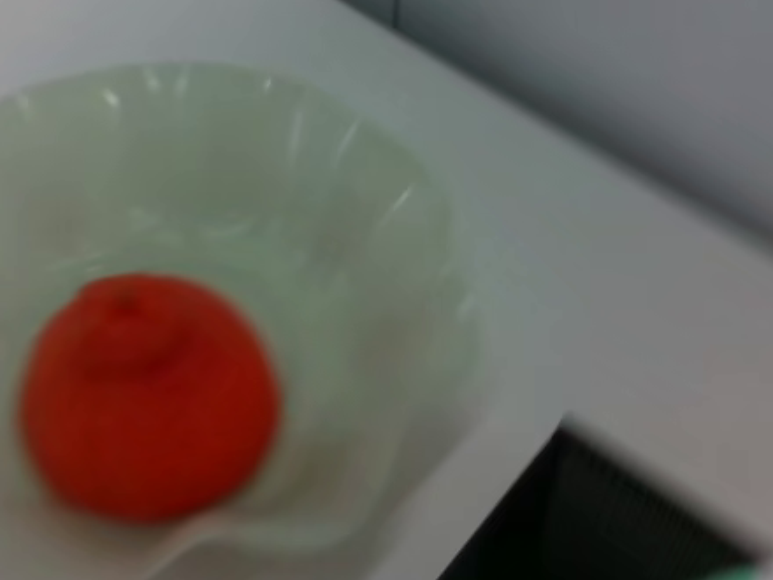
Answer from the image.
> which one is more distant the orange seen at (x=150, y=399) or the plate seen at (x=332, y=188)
The plate is the farther one.
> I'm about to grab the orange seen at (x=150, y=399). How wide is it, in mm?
My estimate is 83 millimeters.
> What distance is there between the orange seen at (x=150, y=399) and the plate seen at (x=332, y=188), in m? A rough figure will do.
roughly 0.12 meters
